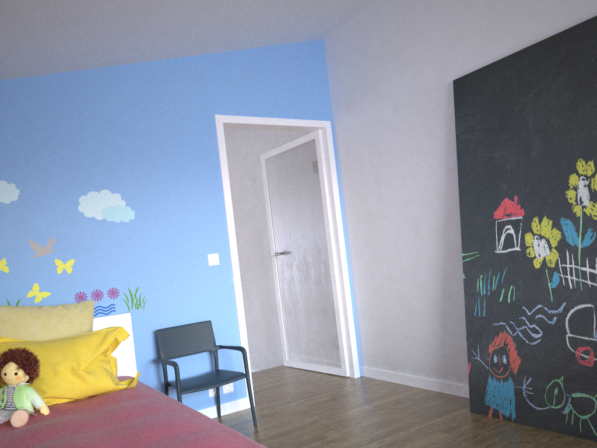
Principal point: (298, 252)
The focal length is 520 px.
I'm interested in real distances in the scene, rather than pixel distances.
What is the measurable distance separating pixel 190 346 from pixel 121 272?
661 mm

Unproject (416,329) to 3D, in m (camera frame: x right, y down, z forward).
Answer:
(0.85, 0.55, 3.71)

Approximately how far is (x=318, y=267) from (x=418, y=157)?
138cm

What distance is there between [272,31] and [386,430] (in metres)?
2.80

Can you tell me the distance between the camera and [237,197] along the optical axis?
5960 mm

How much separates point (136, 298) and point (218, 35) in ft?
5.97

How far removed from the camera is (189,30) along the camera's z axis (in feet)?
10.4

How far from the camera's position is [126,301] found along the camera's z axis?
3321 mm

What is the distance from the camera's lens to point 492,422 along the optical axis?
2.87 metres

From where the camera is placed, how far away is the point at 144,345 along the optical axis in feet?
11.0

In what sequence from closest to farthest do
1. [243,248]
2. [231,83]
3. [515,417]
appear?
1. [515,417]
2. [231,83]
3. [243,248]

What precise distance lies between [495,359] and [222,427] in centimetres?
172

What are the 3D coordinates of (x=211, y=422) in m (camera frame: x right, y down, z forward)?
(-0.34, 0.66, 2.00)

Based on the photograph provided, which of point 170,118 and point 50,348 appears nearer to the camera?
point 50,348

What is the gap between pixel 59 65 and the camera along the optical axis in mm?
3088

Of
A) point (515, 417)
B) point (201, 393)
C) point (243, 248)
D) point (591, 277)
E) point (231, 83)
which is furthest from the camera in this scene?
point (243, 248)

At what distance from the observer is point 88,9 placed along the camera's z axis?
2.52 metres

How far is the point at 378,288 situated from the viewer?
4025 millimetres

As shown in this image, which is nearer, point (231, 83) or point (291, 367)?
point (231, 83)

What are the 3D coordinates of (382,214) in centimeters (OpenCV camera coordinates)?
(63, -28, 391)

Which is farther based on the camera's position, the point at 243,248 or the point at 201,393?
the point at 243,248

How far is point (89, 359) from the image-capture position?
99.5 inches

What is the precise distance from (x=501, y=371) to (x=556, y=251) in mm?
743
